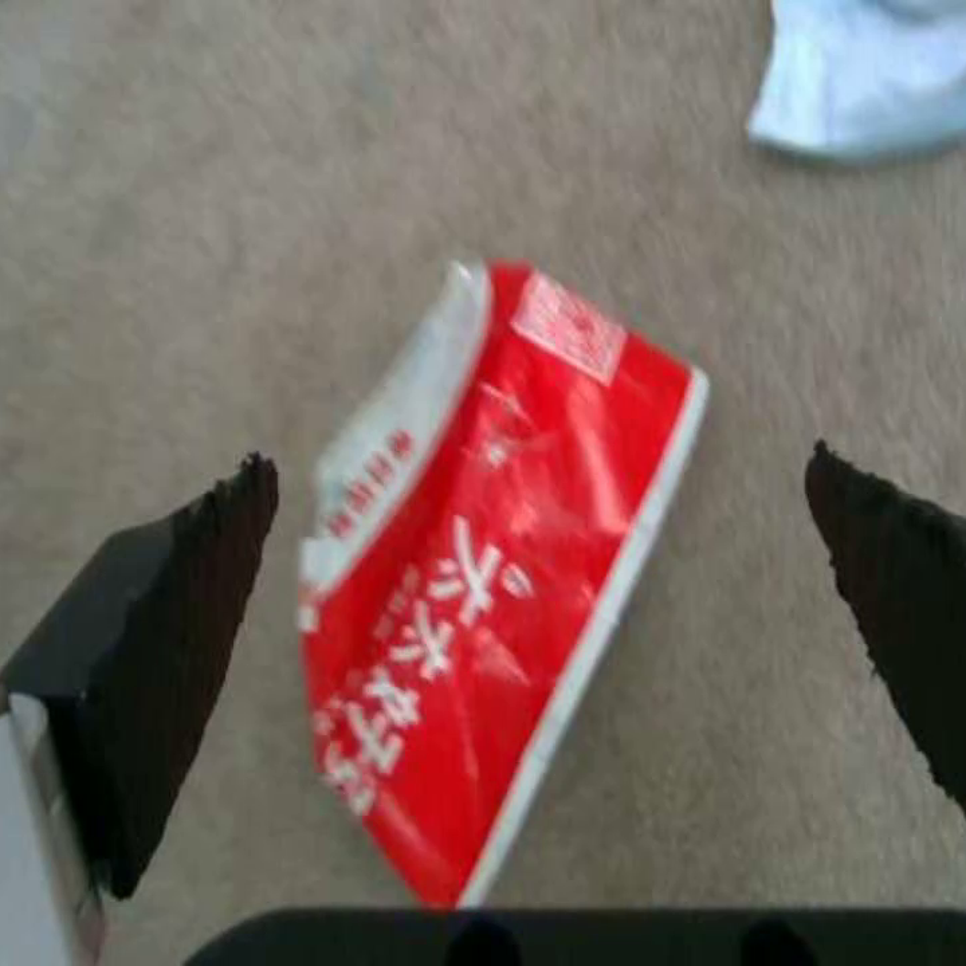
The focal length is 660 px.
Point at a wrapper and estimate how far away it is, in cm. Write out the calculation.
Pixel: (493, 576)
Edge pixels: (317, 509), (606, 646)
Size in the image = √((606 - 317)² + (646 - 509)²) = 320 px
True size ≈ 9.4 cm
Distance from the camera = focal length × true size / size in the image = 660 × 9.4 / 320 = 19.4 cm
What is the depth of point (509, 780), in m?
0.196
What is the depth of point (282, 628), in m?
0.250
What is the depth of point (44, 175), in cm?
36.6
